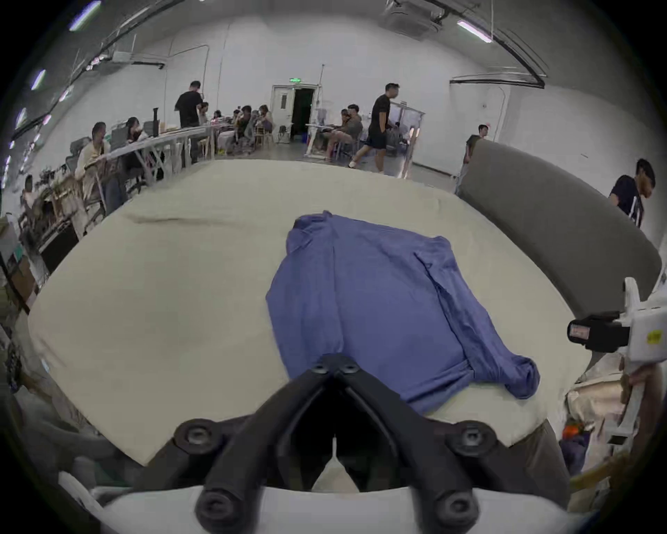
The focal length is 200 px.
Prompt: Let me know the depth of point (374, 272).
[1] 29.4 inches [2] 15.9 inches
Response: 2

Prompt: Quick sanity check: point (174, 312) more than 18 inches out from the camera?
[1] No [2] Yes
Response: 1

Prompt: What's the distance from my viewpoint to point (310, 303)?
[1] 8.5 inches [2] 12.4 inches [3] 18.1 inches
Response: 2

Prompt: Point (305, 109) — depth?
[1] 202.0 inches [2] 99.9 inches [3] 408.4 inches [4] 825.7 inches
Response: 1

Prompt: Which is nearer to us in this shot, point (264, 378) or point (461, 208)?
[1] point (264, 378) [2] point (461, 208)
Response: 1

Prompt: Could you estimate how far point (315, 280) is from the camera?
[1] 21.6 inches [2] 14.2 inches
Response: 2

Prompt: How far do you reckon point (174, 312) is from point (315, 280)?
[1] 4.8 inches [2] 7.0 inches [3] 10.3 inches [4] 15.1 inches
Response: 3

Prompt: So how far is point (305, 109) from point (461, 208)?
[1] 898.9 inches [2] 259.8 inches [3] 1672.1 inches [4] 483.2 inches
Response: 2

